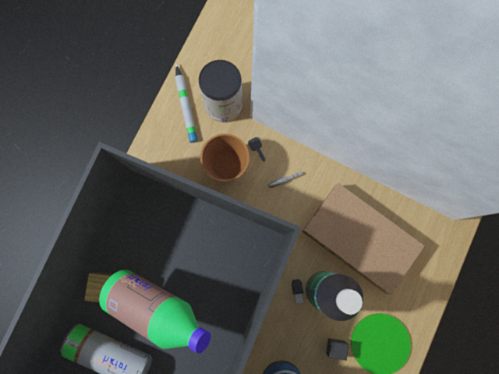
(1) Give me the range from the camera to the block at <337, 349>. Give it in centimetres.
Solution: 72.4
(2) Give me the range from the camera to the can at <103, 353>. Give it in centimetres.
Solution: 69.9
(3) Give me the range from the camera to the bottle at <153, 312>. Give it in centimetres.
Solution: 61.2
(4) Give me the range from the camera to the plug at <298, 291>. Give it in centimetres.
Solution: 75.7
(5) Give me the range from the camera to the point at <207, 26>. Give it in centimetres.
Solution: 83.7
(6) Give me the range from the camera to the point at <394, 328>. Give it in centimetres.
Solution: 75.7
